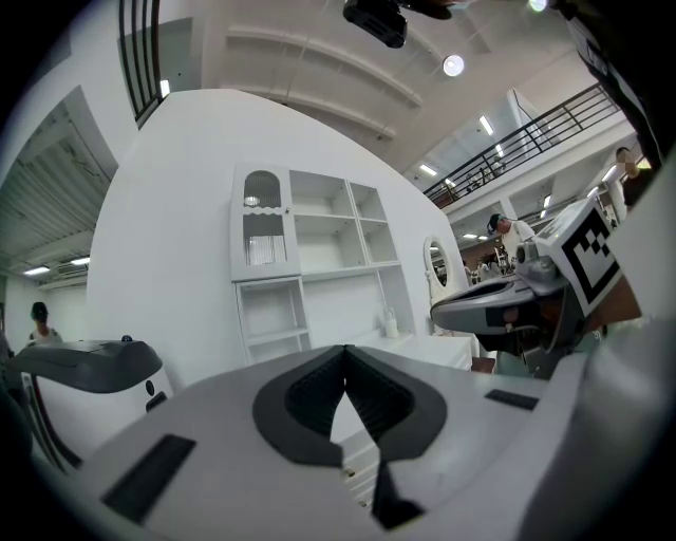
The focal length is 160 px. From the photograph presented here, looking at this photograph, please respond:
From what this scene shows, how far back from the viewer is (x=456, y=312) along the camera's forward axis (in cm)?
13.3

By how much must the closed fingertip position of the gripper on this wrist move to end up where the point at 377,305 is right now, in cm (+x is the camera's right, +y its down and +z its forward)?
(26.8, 22.7, 108.8)

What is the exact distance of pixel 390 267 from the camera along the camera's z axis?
44.46 inches

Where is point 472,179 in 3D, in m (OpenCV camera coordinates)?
(3.888, -2.693, 3.589)

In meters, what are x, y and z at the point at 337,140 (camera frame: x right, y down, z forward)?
(-0.049, -1.475, 1.529)

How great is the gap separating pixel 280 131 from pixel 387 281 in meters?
1.67

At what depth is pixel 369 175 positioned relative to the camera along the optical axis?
5.205 feet

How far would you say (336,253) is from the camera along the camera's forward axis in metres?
1.13

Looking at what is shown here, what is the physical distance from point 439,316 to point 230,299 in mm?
911

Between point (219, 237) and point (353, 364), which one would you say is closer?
point (353, 364)

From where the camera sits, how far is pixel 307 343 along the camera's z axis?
708 millimetres

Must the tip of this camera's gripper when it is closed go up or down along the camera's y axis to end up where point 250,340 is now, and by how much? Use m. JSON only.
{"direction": "down", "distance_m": 0.234}

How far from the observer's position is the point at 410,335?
3.264 ft

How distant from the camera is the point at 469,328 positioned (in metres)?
0.12

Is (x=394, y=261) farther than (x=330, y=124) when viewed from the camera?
No

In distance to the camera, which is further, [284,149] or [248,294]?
[284,149]

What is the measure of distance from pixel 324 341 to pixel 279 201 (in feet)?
2.77

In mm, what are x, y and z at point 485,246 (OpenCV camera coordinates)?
(6031, -959, 5367)

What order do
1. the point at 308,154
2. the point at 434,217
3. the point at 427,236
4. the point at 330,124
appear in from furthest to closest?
the point at 330,124, the point at 434,217, the point at 427,236, the point at 308,154

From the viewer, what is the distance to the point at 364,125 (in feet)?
12.76

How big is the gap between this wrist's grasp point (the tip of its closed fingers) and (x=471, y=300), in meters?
0.12

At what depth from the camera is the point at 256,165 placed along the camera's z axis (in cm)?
72.3

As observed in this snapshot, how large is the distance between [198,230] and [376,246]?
47.06 inches

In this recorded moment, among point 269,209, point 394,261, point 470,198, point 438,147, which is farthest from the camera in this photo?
point 438,147

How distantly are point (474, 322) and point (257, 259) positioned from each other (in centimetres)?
71.3

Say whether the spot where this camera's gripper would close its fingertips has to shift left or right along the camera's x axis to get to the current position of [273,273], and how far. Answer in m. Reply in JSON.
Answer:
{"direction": "left", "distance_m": 0.301}

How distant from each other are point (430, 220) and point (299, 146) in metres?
1.85
